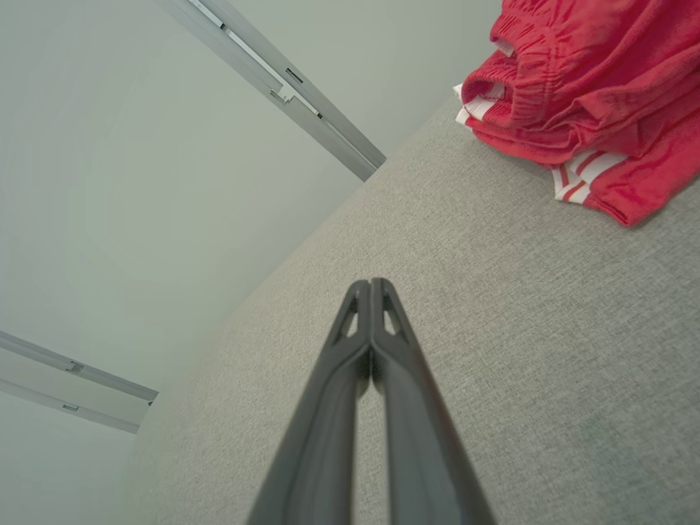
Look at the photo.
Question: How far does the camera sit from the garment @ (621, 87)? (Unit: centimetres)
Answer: 15.1

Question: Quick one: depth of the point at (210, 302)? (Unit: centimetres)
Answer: 96.6

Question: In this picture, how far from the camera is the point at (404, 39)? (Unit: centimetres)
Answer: 64.0

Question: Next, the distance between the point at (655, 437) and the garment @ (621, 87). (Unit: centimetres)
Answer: 14.4

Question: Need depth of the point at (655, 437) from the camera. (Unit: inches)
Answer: 5.1

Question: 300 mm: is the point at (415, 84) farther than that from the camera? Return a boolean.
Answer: True

